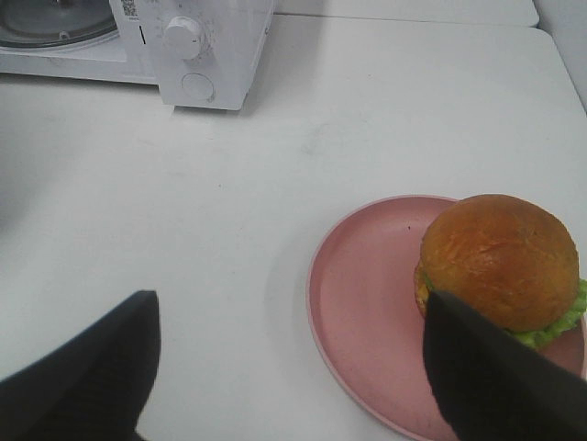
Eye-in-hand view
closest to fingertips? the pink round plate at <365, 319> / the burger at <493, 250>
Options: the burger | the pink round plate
the burger
